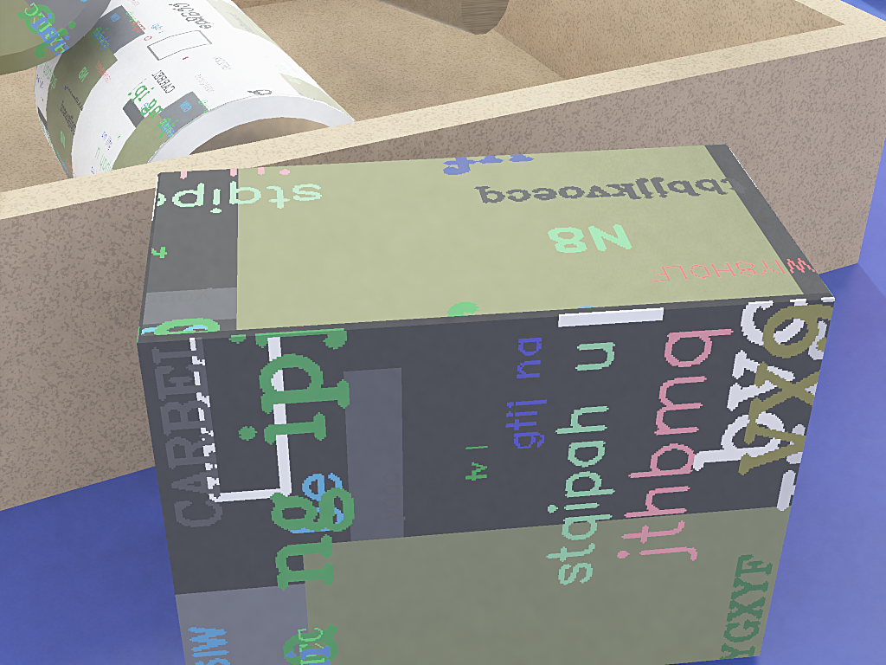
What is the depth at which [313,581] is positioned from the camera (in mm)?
239

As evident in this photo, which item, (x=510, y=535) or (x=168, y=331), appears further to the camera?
(x=510, y=535)

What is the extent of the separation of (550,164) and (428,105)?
240 mm

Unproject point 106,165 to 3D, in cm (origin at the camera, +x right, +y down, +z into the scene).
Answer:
(-8.6, -4.3, 32.8)

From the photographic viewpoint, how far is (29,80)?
0.51 meters

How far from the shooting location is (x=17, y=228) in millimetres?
269

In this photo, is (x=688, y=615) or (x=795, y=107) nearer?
(x=688, y=615)

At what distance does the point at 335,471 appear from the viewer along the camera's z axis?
8.85 inches

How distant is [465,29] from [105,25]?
141mm

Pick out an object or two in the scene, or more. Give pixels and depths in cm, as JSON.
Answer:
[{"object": "box", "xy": [477, 407], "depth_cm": 22.1}]

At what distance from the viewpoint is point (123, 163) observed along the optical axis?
32.0cm

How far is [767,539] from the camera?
0.25 meters

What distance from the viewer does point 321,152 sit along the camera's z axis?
29.3 cm

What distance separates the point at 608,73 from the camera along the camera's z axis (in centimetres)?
33.3

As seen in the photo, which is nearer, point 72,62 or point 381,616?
point 381,616

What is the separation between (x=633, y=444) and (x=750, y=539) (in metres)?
0.04

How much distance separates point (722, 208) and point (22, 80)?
0.35 metres

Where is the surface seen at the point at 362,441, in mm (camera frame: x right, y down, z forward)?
(-14, 19, 222)
